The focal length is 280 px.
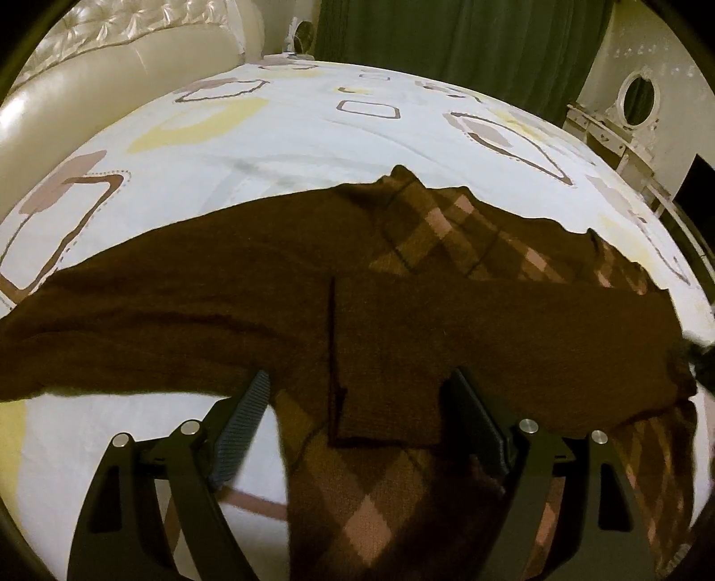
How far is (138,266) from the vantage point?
127 millimetres

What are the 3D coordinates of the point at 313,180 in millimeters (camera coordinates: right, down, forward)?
(-38, -99, 212)

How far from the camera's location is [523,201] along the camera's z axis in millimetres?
250

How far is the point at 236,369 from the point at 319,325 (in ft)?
0.14

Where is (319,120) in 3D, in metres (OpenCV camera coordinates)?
(-0.054, -0.247, 0.318)

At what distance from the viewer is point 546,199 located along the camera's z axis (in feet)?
0.90

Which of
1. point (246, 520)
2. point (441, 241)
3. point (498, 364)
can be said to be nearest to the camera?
point (246, 520)

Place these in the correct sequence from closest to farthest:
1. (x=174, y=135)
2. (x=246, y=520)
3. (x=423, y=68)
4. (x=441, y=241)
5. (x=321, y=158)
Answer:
1. (x=246, y=520)
2. (x=441, y=241)
3. (x=321, y=158)
4. (x=174, y=135)
5. (x=423, y=68)

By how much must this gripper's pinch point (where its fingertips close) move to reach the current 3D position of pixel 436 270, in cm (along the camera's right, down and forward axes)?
(4.5, -5.1, 2.3)

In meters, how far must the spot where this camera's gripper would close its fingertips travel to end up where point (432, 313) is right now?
0.05

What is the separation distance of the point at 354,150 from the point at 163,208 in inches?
7.75

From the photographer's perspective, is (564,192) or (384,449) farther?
(564,192)

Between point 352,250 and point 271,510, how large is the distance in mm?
139

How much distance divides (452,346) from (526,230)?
158 millimetres

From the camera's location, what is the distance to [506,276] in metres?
0.16

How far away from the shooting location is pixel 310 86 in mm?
490

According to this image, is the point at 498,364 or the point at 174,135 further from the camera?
the point at 174,135

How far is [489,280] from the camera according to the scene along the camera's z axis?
0.502ft

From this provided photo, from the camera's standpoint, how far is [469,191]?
0.734ft

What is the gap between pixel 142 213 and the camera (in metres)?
0.17

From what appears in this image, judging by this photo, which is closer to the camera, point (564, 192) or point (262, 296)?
point (262, 296)

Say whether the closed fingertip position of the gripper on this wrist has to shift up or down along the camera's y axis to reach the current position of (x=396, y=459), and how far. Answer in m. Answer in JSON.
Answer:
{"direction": "down", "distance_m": 0.027}

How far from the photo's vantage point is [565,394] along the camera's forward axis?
0.11 metres

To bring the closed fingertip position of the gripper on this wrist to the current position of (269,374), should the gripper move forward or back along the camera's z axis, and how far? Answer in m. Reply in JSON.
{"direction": "back", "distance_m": 0.021}

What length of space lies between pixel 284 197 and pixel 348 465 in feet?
0.57

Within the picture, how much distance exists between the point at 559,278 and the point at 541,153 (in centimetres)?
45.8

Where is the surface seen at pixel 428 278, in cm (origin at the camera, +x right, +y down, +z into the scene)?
(3.8, -1.1, 14.7)
